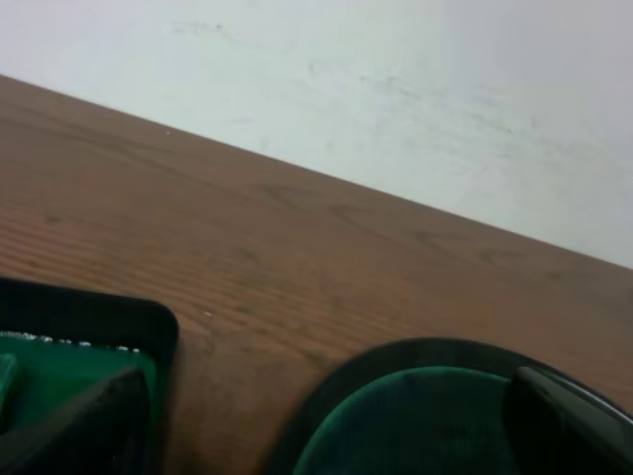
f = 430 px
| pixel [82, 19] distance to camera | 20.2 in |
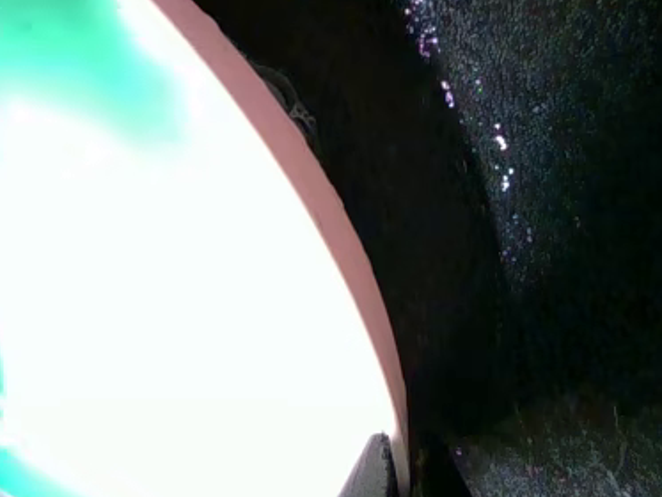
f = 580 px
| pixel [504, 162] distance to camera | 3.0 in |
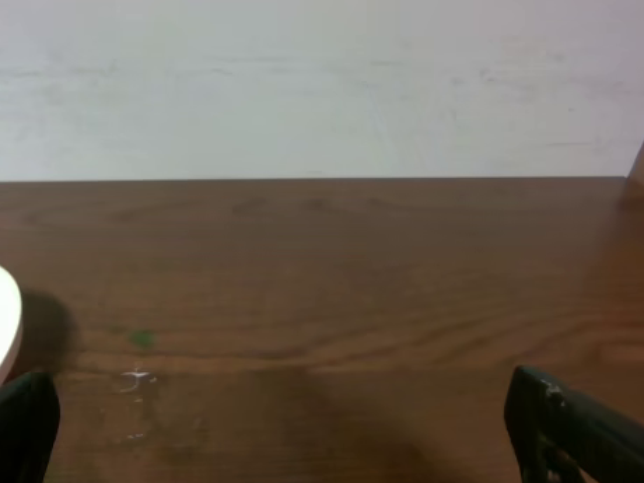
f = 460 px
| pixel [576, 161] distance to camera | 26.6 in |
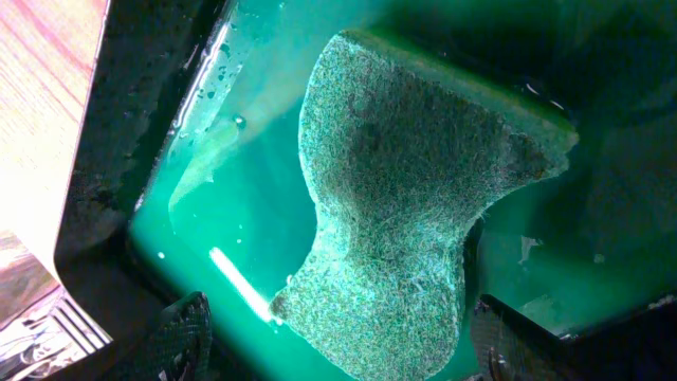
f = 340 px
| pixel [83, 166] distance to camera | 5.5 in |
